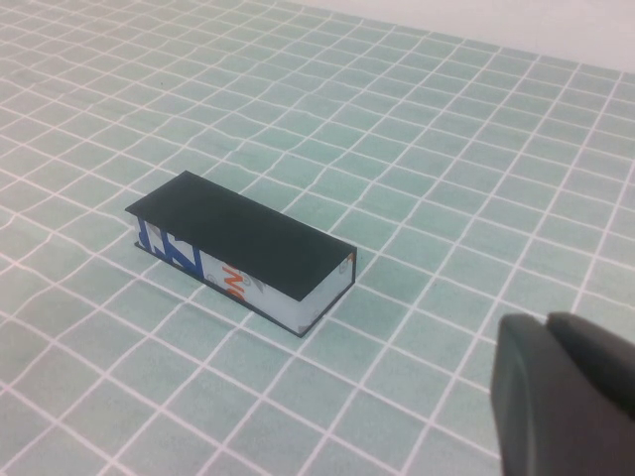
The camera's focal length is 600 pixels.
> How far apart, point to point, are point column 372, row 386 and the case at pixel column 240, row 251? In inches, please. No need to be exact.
5
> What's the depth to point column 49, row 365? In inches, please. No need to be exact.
16
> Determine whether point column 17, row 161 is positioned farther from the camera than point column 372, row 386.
yes
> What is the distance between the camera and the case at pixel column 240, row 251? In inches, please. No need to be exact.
17
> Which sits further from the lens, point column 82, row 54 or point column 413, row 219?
point column 82, row 54
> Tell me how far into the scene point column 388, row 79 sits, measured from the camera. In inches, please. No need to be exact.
29
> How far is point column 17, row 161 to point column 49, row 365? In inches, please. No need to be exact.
11
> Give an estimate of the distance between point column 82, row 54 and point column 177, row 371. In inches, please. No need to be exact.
22
